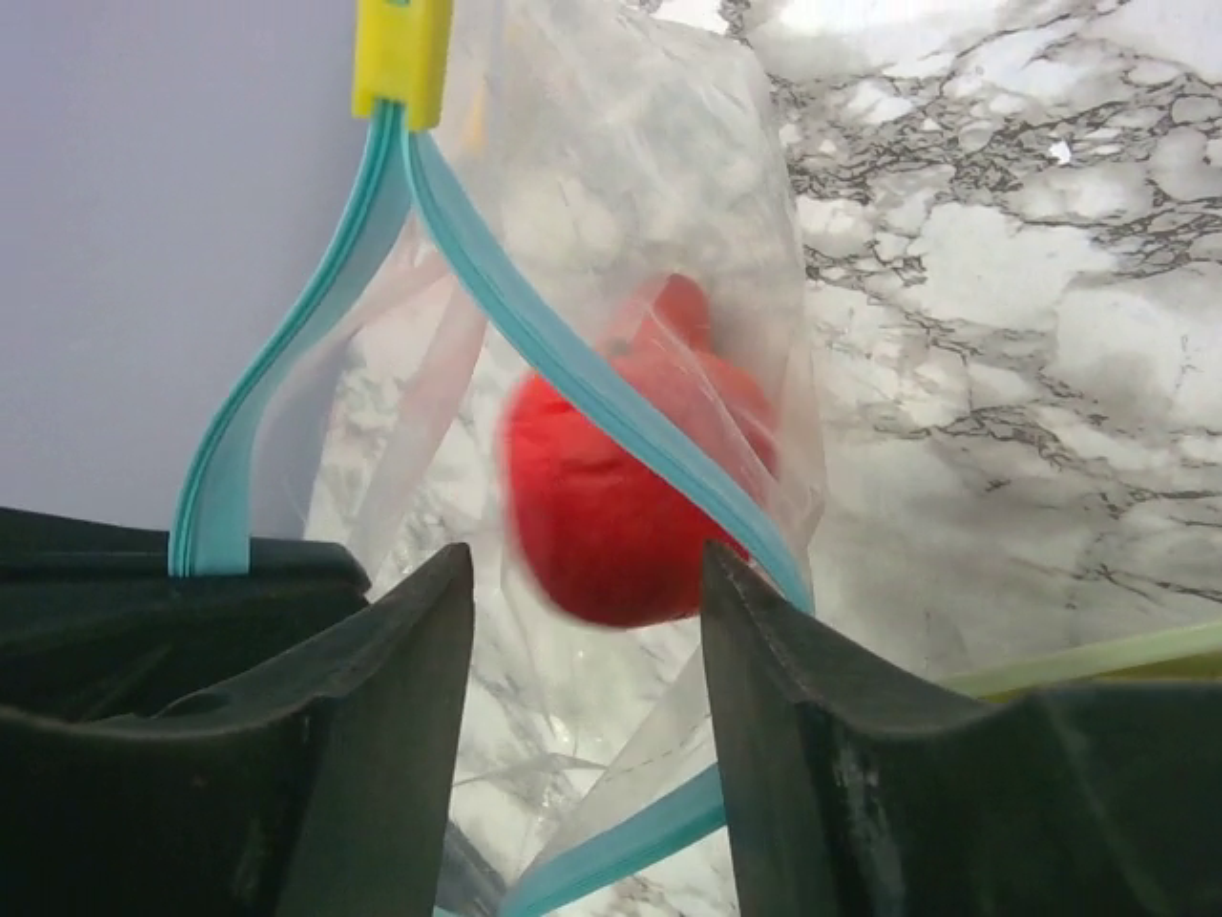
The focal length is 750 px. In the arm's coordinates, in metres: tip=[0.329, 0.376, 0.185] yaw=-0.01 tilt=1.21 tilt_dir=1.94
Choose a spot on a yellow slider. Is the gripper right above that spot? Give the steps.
Yellow slider: at (403, 54)
Where the gripper would land: (639, 564)
Gap right in the picture ≈ 0.023 m, ignoring height (the point only appears left of the landing spot because of the viewpoint)
Gap up in the picture ≈ 0.068 m
Picture right, in the arm's axes = (cos(yaw), sin(yaw)) = (cos(-0.01), sin(-0.01)) = (1.000, -0.010)
Picture up, in the arm's axes = (-sin(yaw), cos(yaw)) = (0.010, 1.000)
Move = gap right × picture right + gap up × picture up = 0.023 × (1.000, -0.010) + 0.068 × (0.010, 1.000) = (0.024, 0.068) m
Target = tip + move = (0.329, 0.376) + (0.024, 0.068) = (0.353, 0.444) m
Length of the move = √(0.024² + 0.068²) = 0.072 m
Lined up (within 0.02 m)? 0.072 ≥ 0.02, so no
